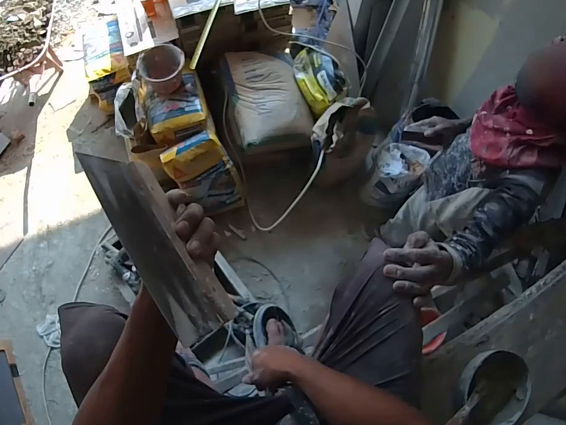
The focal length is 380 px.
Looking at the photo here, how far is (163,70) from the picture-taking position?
172.7 cm

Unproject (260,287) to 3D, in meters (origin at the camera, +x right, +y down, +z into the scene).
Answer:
(-0.112, 0.392, 1.932)

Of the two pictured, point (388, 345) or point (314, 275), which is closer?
point (388, 345)

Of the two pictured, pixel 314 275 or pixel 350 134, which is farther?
pixel 314 275

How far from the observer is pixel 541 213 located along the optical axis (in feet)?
7.116

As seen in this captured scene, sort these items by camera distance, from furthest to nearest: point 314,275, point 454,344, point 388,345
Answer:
1. point 314,275
2. point 454,344
3. point 388,345

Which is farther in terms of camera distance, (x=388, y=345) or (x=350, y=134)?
(x=350, y=134)

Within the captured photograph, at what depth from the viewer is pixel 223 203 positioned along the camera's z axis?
6.289 feet

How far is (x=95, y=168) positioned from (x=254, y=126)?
1.459 meters

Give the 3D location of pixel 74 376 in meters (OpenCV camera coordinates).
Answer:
(-0.236, 0.192, 0.357)

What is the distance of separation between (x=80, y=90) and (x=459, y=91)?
234.8 centimetres

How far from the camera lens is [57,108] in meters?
2.247

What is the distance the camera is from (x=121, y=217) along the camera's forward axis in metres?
0.309

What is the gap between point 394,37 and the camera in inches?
67.74

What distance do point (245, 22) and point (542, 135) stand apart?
1560 mm

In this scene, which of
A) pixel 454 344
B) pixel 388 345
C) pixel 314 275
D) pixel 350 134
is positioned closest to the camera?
pixel 388 345

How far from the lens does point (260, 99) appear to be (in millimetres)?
1811

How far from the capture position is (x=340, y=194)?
1.910 metres

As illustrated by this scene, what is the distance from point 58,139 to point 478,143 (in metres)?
2.358

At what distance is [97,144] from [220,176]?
92.7 centimetres

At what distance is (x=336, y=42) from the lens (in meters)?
2.046

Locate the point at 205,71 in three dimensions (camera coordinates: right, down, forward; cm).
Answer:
(-41.7, -78.4, 195.7)

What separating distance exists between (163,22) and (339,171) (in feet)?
3.985
